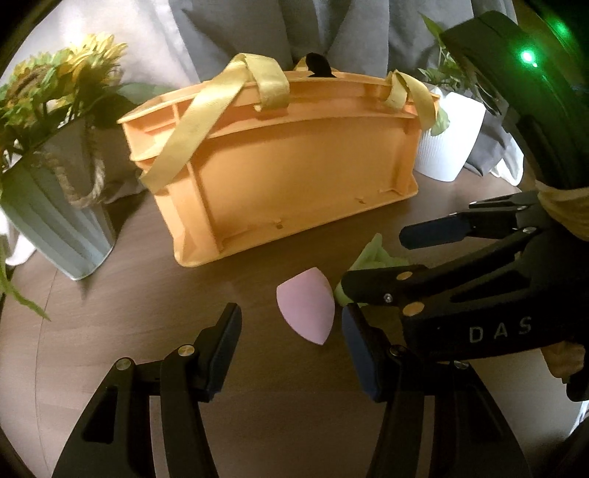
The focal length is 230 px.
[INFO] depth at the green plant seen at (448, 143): 252 mm
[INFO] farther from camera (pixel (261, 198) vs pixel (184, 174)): Pixel (261, 198)
